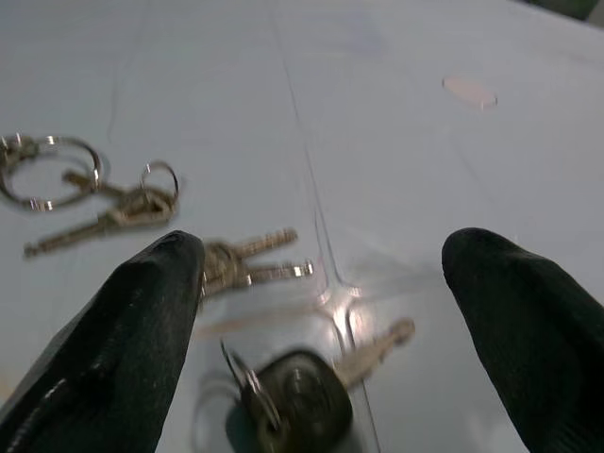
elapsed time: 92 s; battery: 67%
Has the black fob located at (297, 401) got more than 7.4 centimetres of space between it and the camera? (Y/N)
Y
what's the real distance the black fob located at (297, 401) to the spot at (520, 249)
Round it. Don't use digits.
Eight centimetres
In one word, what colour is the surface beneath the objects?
White
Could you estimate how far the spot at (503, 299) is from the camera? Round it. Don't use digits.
Eight centimetres
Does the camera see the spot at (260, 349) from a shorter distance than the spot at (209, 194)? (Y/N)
Y
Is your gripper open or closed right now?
My gripper is open.
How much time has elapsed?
92 seconds
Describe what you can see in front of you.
Several metal keys, some on rings, are spread over a pale, shiny surface with grooves in it. One key near the bottom has a black plastic head. Two dark gripper fingers reach in from the left and right, and the picture is a little blurry.
